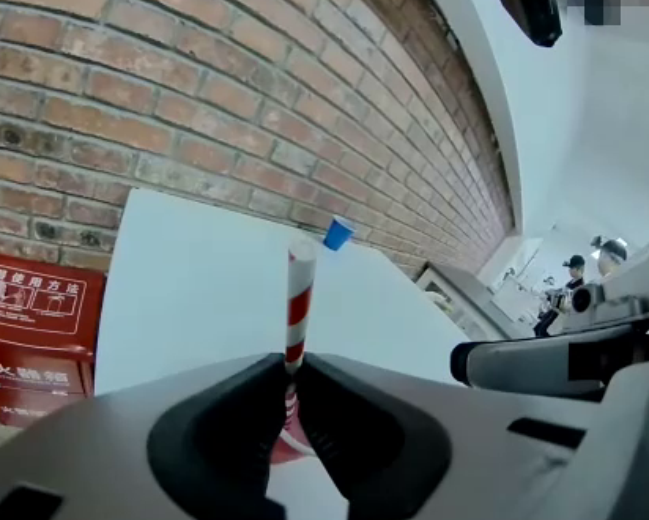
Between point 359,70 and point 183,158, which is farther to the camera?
point 359,70

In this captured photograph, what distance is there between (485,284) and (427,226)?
2.24 meters

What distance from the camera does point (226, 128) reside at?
0.39 metres

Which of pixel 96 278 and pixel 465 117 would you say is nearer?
pixel 96 278

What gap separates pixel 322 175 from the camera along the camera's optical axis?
60.0 centimetres

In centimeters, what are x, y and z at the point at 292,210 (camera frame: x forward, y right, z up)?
(61.8, -8.5, 13.2)

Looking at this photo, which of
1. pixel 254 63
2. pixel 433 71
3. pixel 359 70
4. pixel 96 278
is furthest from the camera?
pixel 433 71

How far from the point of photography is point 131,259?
241 mm

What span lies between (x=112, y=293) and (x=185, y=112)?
1.102ft

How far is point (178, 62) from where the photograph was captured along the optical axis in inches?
10.71

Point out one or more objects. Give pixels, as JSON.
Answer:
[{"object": "brick wall", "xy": [103, 41]}, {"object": "red box", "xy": [7, 319]}]

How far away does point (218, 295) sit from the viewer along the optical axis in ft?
0.95

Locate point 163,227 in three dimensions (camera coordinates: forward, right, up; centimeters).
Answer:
(32.3, -25.5, 4.8)

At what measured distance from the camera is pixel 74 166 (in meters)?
0.27

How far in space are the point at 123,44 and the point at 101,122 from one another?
136 millimetres

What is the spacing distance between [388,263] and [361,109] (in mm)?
530

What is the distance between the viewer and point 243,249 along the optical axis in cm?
41.4

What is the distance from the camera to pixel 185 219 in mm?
377
